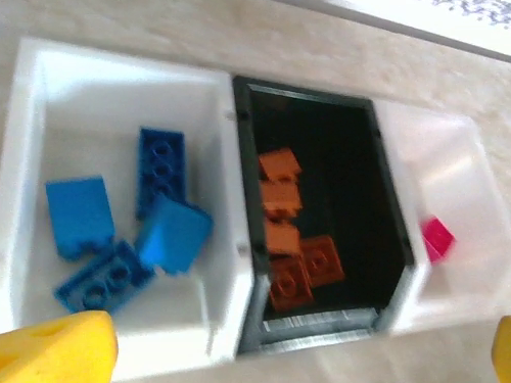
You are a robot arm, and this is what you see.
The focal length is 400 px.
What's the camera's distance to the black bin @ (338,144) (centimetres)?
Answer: 34.6 centimetres
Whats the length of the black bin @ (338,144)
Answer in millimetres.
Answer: 184 millimetres
